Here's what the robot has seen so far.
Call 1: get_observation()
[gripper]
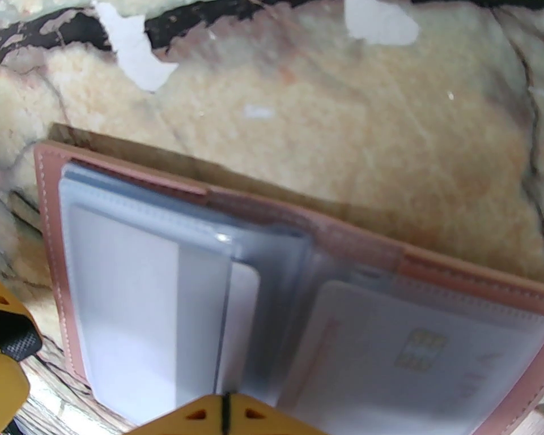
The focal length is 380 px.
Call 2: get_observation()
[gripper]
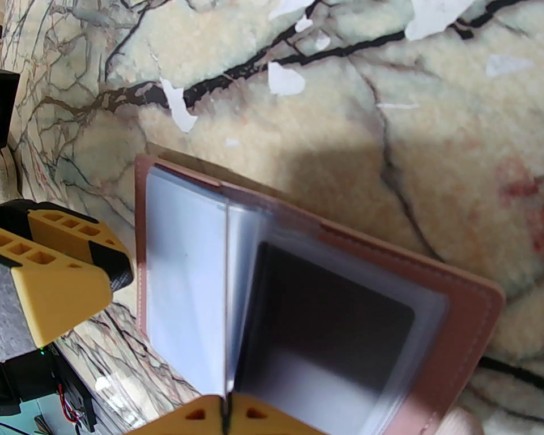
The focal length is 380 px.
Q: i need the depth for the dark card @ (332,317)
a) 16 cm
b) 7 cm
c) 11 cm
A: c
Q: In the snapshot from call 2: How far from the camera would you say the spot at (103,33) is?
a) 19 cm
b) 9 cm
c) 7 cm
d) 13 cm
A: a
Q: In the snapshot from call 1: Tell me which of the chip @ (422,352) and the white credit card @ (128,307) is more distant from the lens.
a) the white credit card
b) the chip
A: a
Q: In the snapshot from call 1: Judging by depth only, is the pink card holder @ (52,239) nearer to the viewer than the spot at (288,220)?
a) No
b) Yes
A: a
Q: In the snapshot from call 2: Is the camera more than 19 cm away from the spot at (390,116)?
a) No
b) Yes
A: a
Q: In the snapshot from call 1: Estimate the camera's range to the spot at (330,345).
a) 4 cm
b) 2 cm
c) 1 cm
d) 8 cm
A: d
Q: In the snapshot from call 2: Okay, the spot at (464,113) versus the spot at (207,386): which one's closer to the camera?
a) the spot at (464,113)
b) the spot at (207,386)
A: a
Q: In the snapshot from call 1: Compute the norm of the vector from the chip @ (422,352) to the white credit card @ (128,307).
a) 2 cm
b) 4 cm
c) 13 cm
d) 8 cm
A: d
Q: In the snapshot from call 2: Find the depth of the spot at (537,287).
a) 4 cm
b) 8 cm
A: b
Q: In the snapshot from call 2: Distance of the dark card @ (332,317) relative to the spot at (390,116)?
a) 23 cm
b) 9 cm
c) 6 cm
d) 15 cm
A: c
